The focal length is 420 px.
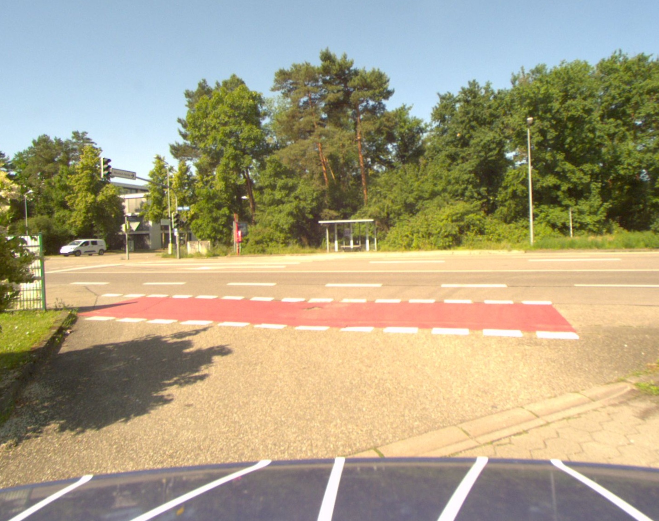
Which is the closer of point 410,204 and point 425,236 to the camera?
point 425,236

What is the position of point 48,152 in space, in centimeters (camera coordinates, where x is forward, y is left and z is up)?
(5873, 3860, 1484)

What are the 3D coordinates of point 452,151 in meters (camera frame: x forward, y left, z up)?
(37.39, -11.20, 9.82)

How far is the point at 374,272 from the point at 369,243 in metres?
18.6

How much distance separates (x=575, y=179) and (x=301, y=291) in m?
28.4

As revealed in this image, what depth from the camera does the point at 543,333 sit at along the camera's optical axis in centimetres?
617

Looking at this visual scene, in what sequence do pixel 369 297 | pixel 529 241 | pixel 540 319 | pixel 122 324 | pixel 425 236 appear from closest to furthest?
1. pixel 540 319
2. pixel 122 324
3. pixel 369 297
4. pixel 529 241
5. pixel 425 236

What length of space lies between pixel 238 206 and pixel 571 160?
29.0 m

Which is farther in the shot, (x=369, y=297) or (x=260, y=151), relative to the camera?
(x=260, y=151)

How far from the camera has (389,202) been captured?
113 feet

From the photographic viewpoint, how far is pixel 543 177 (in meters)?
32.2

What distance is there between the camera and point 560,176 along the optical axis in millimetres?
34235

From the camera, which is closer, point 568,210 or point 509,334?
point 509,334

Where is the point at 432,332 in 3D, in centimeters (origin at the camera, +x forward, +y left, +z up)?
(661, -162, -113)

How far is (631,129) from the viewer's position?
36239mm

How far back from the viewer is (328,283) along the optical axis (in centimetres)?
1214

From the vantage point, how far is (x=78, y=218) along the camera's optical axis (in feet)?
161

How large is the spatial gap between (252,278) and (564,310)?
9.35 metres

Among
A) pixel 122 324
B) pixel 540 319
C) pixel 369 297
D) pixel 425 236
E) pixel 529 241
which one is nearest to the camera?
pixel 540 319

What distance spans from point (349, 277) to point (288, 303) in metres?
4.12

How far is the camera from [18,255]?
4.46 m

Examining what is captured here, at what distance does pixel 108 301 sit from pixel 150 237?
67.4 m

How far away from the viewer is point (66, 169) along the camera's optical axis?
52601mm
